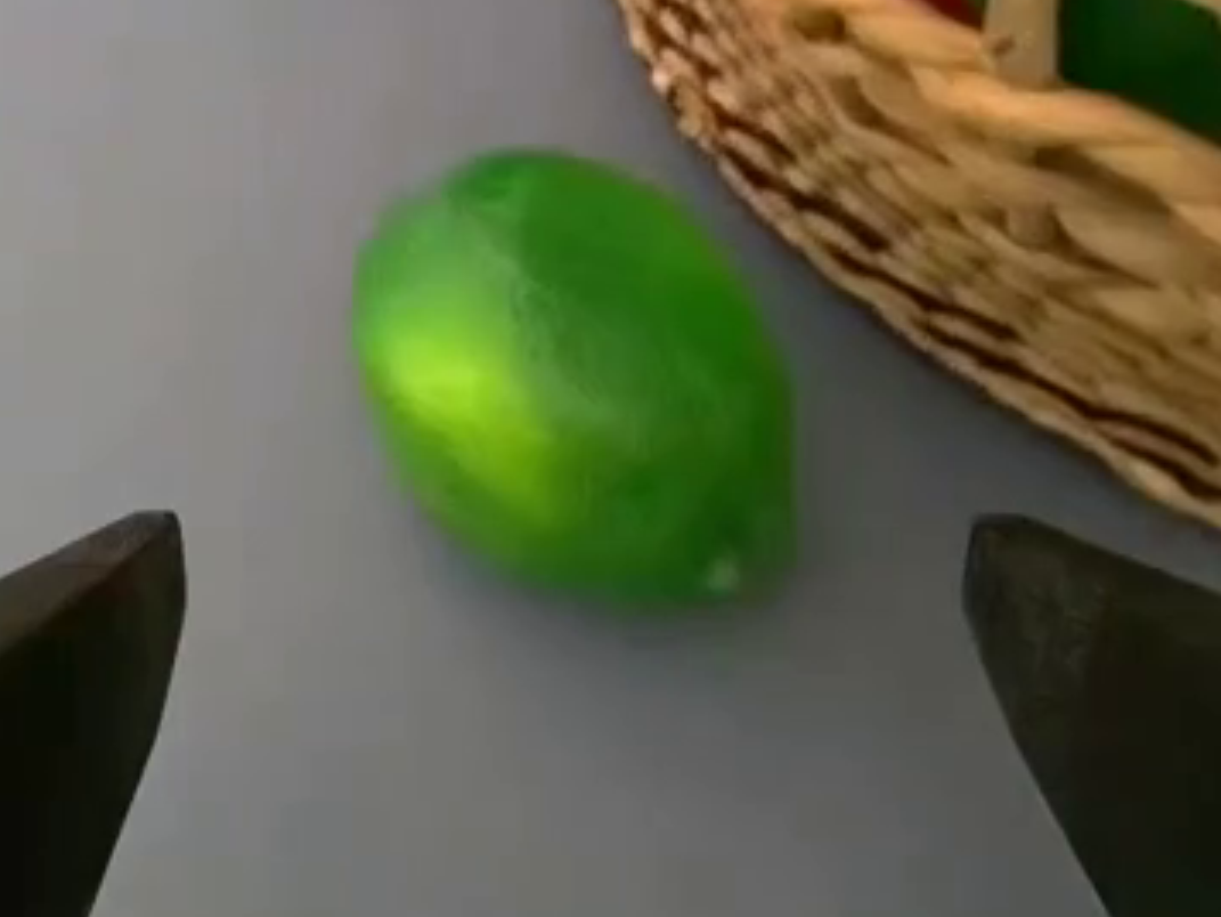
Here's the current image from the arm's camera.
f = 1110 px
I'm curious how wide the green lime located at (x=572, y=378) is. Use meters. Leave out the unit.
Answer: 0.051
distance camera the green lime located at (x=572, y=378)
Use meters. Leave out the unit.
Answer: 0.124
